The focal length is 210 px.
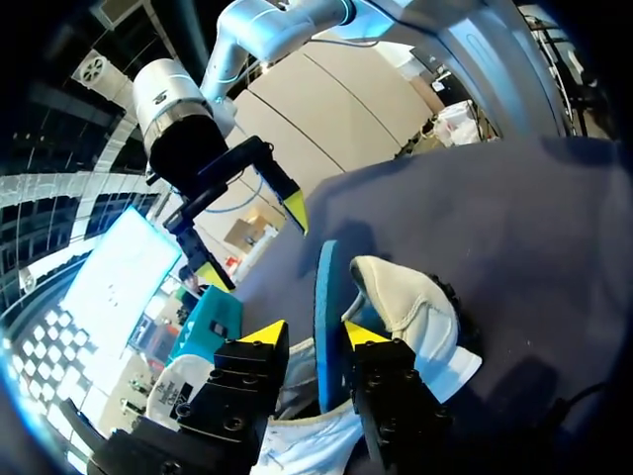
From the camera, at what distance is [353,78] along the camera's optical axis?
75.01 inches

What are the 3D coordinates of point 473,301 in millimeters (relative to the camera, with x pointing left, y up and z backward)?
(-144, -54, -145)

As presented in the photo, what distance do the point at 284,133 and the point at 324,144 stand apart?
0.459 metres

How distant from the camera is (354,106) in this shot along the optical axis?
202.9 cm

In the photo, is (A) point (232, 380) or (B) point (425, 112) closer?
(A) point (232, 380)

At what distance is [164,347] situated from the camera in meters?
2.134

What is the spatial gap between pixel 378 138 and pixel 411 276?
2.556 m

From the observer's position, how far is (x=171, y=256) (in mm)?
1342

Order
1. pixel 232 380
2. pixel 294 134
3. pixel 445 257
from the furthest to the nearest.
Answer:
pixel 294 134 → pixel 445 257 → pixel 232 380

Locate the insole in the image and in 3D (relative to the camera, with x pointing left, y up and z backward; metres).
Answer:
(326,327), at (-0.006, -0.043, -0.099)

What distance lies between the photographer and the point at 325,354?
0.094 metres

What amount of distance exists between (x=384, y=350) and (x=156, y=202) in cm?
773.5

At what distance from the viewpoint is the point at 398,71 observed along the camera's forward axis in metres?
1.920

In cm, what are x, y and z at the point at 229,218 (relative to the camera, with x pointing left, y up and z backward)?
(94.7, 27.0, -219.4)

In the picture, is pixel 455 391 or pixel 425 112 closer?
pixel 455 391

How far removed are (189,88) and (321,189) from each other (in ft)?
2.507

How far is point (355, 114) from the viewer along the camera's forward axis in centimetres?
206.2

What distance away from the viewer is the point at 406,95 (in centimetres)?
206.4
